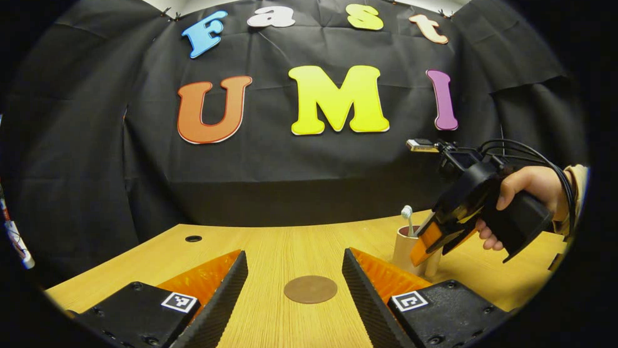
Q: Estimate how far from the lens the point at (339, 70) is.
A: In camera coordinates, the point at (339, 70) has a depth of 0.644 m.
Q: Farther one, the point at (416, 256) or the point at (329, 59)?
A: Out of the point at (416, 256) and the point at (329, 59), the one further from the camera is the point at (329, 59).
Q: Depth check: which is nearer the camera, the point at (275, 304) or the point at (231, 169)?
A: Between the point at (275, 304) and the point at (231, 169), the one closer to the camera is the point at (275, 304).
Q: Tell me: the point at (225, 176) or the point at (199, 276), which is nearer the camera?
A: Depth-wise, of the point at (225, 176) and the point at (199, 276), the nearer is the point at (199, 276).
